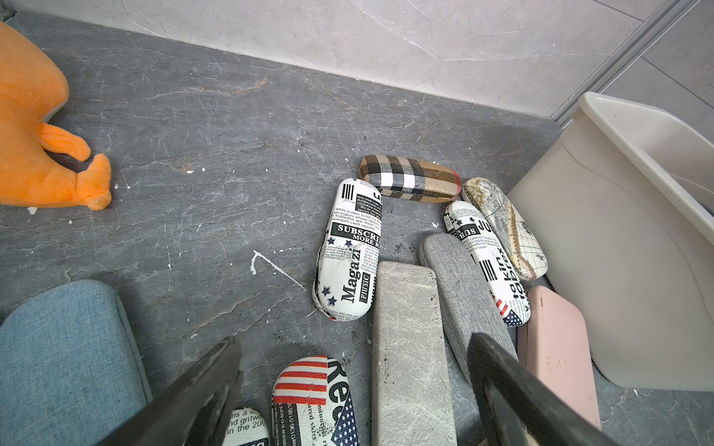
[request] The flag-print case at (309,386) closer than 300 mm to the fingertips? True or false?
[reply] true
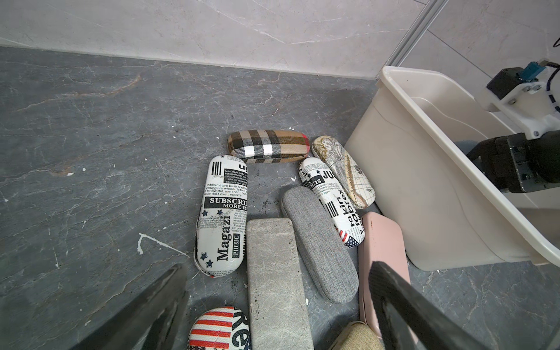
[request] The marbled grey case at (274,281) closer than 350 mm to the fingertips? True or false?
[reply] true
